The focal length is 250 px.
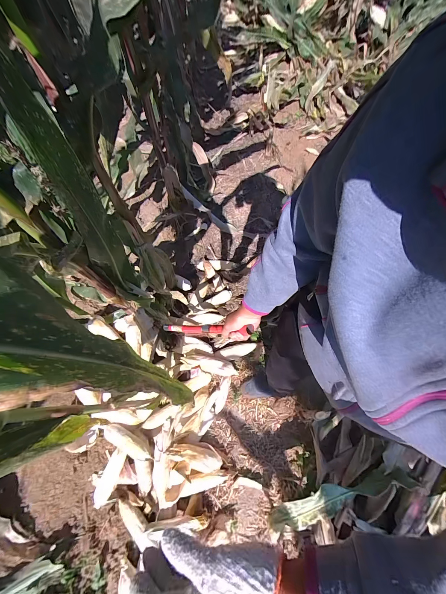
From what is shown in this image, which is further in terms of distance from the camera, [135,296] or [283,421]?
[283,421]

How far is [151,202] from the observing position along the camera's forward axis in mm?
1617

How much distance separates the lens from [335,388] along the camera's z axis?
37.8cm

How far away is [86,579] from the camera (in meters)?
0.898

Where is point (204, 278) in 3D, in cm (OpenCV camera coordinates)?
(-10.5, -10.7, 141.7)

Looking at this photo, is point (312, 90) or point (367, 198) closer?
point (367, 198)

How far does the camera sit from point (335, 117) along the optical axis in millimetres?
1767

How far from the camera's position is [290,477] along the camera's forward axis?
40.68 inches

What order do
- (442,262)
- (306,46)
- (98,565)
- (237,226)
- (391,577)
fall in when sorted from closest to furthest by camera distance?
(442,262), (391,577), (98,565), (237,226), (306,46)

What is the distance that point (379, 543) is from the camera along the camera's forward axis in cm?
24.2

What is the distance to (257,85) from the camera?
2.047 meters

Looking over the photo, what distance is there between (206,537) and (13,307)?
120.5 cm

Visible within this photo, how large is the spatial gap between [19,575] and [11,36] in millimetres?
1459

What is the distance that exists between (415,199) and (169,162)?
1548 millimetres

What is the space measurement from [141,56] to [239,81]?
145.2cm

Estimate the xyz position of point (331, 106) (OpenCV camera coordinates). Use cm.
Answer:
(81.7, -143.6, 185.2)

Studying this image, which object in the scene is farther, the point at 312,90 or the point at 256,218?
the point at 312,90

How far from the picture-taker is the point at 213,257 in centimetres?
149.6

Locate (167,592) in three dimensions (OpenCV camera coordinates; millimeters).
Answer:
(-56, 299, 248)

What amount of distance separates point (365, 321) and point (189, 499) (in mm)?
1176

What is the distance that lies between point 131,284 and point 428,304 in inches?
29.50

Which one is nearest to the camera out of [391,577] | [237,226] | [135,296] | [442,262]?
[442,262]

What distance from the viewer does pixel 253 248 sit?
1494mm
